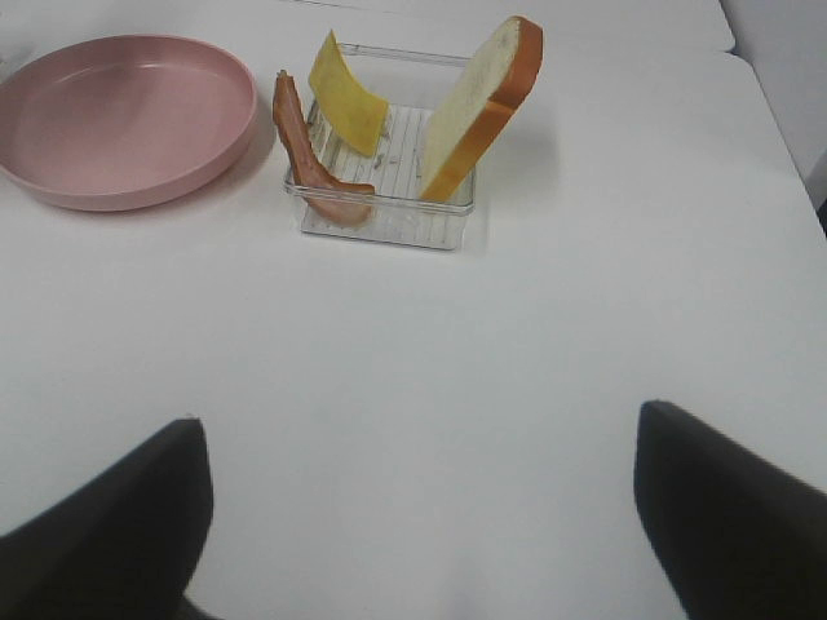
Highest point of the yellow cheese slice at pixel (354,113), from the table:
2.4 in.
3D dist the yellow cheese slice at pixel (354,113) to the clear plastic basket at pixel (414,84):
2.6 in.
